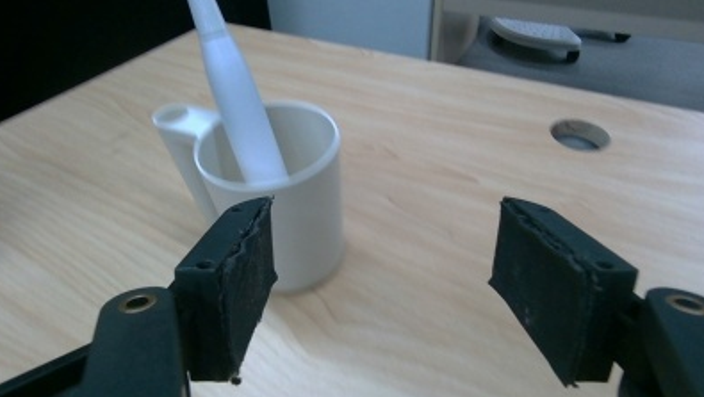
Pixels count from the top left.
Going straight from the wand at (234, 100) to the cup at (287, 194) covers 5 centimeters.
Comparing the cup at (287, 194) with the surface at (476, 241), the object at greater depth is the surface at (476, 241).
Measured in 3D, the distance from the surface at (334, 360) to the surface at (476, 241) is 13 centimeters.
Relative to the camera, the surface at (334, 360) sits at a depth of 22 centimeters.
The photo places the wand at (234, 100) at a depth of 19 centimeters.
The surface at (441, 120) and the surface at (72, 381) sit about 36 centimeters from each other.
